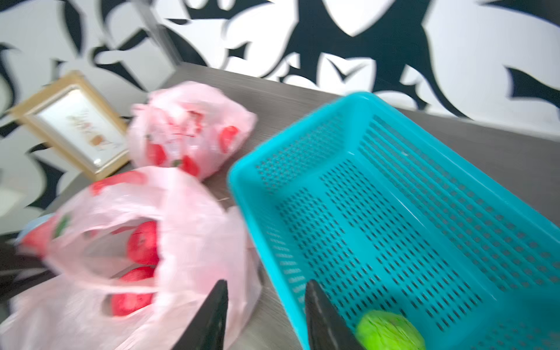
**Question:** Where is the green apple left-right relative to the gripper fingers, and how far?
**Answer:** 0.129m right

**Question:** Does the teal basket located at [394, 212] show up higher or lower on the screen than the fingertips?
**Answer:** higher

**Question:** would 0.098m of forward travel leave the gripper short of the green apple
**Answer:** nope

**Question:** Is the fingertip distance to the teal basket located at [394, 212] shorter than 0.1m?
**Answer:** nope

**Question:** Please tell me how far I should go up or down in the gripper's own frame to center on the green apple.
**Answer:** 0.150m down

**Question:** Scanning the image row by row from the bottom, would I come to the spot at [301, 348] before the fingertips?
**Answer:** yep

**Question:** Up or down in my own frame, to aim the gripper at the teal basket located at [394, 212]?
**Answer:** down

